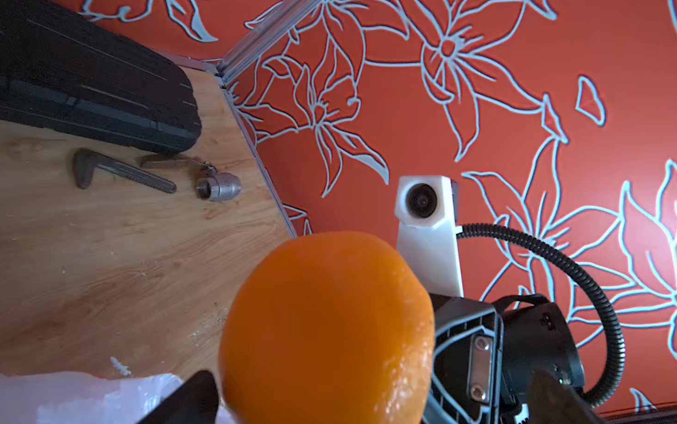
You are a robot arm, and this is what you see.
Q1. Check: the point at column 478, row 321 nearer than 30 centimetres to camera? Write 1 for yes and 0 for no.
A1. 1

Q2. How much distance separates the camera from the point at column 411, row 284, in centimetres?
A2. Approx. 9.2 centimetres

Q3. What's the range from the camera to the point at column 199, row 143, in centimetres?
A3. Approx. 60.2 centimetres

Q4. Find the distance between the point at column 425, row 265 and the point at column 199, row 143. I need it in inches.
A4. Approx. 20.7 inches

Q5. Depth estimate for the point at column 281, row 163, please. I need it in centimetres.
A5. Approx. 78.7 centimetres

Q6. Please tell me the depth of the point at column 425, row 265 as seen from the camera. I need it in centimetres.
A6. Approx. 20.4 centimetres

